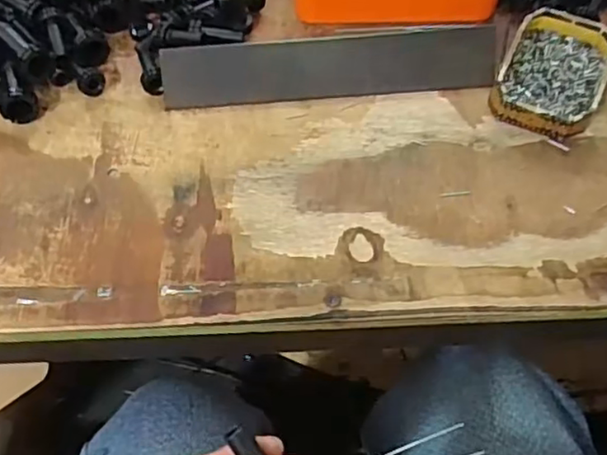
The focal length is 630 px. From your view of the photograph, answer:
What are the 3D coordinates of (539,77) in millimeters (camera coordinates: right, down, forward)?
(152, -97, 415)

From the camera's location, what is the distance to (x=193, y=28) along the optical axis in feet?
1.426

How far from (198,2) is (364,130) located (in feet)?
0.521

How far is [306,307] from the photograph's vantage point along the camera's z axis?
345mm

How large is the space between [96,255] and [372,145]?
7.15 inches

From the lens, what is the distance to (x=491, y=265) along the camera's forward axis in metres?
0.357

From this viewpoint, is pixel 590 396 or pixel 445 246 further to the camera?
pixel 590 396

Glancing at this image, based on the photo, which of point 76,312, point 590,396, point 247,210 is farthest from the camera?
point 590,396

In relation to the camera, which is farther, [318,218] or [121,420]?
[121,420]

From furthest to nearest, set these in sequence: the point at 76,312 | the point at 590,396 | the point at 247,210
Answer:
1. the point at 590,396
2. the point at 247,210
3. the point at 76,312

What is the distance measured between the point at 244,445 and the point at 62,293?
0.533ft

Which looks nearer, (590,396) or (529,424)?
(529,424)

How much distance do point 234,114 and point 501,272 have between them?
19.4cm

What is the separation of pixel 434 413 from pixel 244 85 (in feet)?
0.808

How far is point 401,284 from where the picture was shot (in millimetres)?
349

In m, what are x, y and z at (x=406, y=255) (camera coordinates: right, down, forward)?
(0.058, 0.016, 0.359)

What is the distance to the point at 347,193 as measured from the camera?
0.386 meters

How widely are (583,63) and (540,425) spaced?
0.230 meters

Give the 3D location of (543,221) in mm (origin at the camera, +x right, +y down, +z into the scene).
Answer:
(139, -4, 371)

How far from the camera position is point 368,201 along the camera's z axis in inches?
15.04

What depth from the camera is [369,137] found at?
0.405 metres

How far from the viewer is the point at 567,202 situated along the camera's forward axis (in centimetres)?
37.7

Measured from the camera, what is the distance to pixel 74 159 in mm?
399
